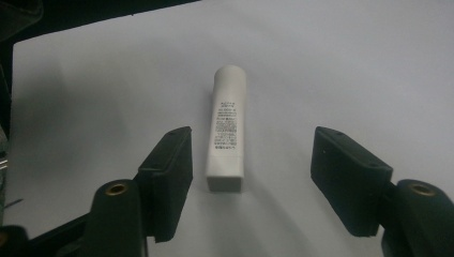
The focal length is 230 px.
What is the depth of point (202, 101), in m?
0.181
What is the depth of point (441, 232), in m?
0.049
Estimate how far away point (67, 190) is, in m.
0.132
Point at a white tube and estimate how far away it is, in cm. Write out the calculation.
Location: (226, 147)
Edge pixels: (211, 128), (243, 129)
Size in pixels = √((243 − 211)² + (129 − 128)²) = 32 px
Actual size ≈ 1.9 cm
Distance = focal length × actual size ÷ size in pixels = 230 × 1.9 ÷ 32 = 13.7 cm
